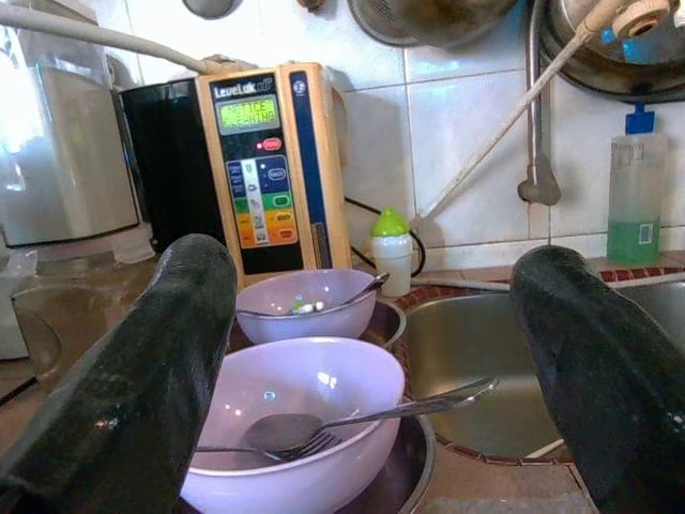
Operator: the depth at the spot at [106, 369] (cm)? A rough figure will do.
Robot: 6 cm.
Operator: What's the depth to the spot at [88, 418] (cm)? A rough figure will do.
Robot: 6 cm.
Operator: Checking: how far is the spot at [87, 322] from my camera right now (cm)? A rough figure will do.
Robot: 38 cm.
